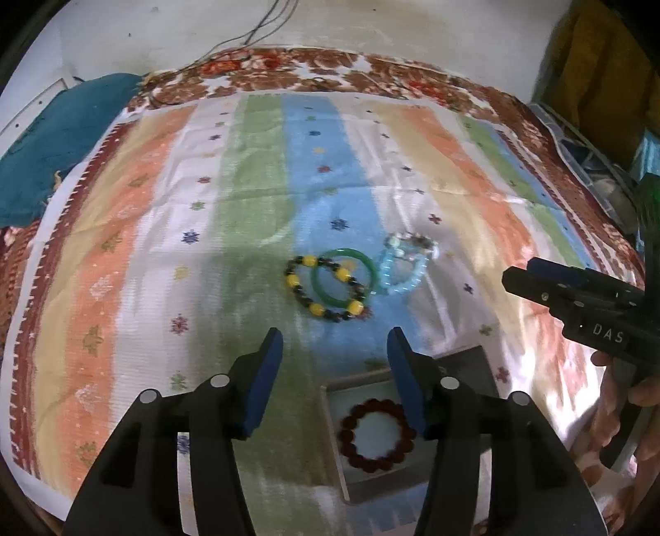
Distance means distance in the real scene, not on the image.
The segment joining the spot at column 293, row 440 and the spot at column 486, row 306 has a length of 0.265 meters.
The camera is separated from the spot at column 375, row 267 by 0.291 meters.
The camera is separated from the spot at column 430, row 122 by 0.554 meters.
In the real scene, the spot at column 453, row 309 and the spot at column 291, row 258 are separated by 0.197 meters, point to point.
